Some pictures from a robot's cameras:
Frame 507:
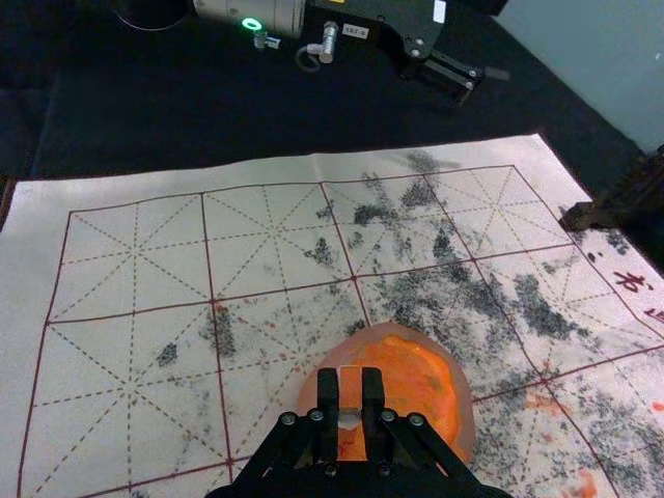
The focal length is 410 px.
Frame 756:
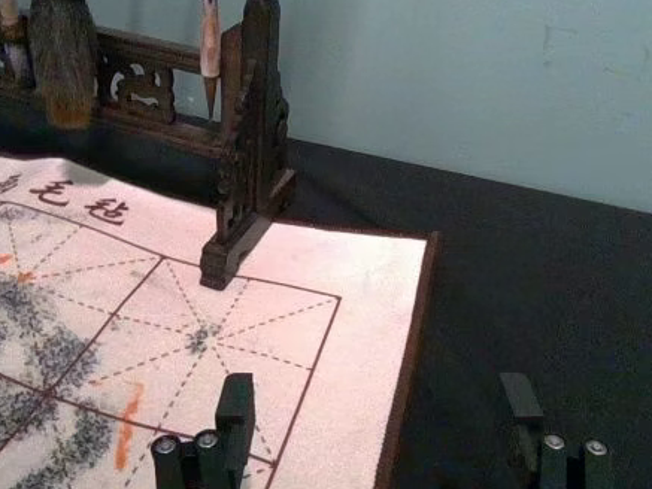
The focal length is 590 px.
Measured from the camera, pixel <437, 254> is 33.5 cm away.
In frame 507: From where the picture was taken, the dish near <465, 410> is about 22.8 cm away.
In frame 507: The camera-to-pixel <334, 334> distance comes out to 26.6 cm.
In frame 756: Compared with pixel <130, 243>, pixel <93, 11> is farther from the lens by 10.8 cm.
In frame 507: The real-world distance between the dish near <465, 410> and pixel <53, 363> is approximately 23.8 cm.
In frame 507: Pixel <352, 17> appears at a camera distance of 27.5 cm.
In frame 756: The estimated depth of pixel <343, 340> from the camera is 28.7 cm.
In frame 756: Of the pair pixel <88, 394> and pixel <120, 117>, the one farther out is pixel <120, 117>.
